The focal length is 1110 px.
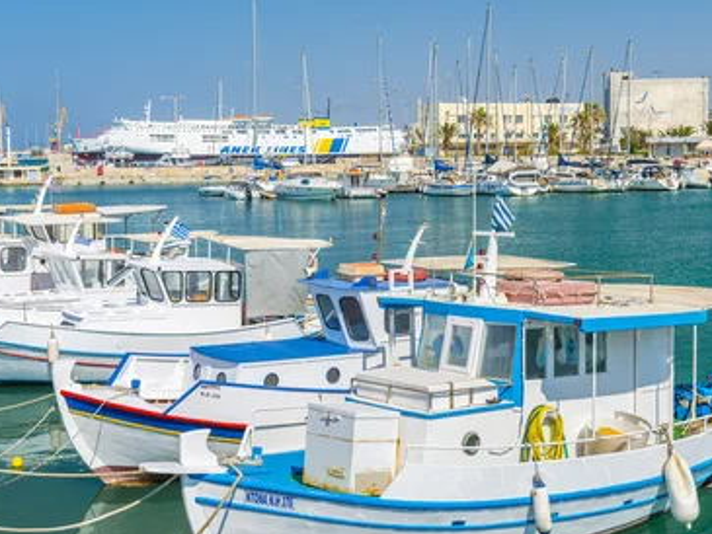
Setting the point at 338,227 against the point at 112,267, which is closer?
the point at 112,267

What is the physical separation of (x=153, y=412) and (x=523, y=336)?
617 centimetres

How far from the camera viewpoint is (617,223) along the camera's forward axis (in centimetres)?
7364

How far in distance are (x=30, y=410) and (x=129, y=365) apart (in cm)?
581

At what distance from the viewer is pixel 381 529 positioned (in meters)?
13.7

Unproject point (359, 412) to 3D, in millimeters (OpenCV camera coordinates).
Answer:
(46, 1798, 13822)

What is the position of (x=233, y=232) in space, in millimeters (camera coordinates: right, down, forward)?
(-7709, -2139, 69387)

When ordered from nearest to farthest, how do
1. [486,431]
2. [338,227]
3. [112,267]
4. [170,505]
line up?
[486,431], [170,505], [112,267], [338,227]

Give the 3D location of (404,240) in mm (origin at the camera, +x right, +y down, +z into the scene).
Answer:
(2775, -1506, 63475)

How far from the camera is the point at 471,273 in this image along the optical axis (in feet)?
54.4

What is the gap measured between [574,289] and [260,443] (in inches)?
197

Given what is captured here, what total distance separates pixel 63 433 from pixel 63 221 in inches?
369

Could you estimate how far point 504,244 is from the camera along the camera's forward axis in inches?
2373

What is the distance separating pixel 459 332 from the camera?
15.8 metres

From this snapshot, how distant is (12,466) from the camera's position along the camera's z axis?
65.4ft

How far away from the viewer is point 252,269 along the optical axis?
80.2 feet

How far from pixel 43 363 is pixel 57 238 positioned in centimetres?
621

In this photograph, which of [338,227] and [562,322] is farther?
[338,227]

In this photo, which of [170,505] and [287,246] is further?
[287,246]

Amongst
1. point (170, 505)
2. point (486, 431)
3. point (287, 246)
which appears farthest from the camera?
point (287, 246)

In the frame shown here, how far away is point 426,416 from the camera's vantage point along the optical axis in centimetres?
1425

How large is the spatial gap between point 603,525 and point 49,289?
760 inches

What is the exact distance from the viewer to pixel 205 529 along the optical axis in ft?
44.8
